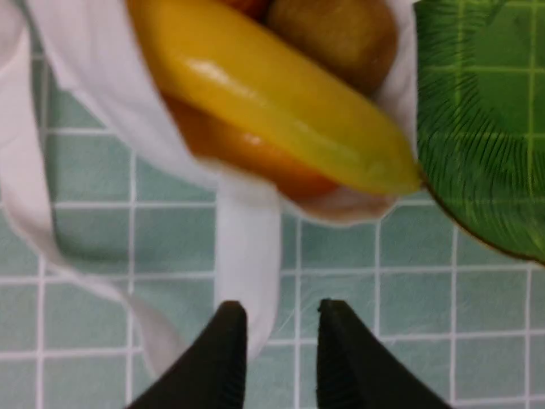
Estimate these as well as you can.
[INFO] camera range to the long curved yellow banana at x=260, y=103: 8 in
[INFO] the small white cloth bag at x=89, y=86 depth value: 9 in
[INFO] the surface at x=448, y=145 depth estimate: 12 in
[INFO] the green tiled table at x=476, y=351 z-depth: 12 in
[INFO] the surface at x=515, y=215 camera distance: 12 in
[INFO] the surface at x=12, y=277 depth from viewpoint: 11 in
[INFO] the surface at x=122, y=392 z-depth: 11 in
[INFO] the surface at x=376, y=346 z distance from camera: 4 in
